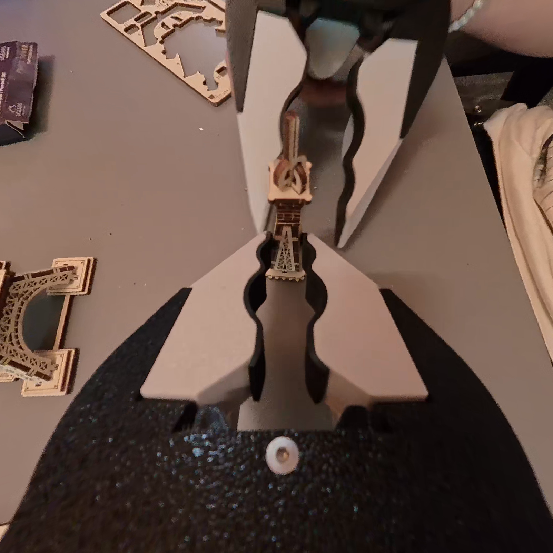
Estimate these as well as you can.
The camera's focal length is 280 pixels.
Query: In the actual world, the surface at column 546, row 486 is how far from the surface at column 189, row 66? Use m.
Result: 0.372
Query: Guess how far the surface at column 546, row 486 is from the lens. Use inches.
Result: 5.6
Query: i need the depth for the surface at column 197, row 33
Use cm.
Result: 24.8
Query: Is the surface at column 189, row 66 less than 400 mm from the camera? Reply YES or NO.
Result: YES
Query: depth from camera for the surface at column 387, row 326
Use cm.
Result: 8.2
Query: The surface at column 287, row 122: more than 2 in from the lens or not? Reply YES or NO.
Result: YES
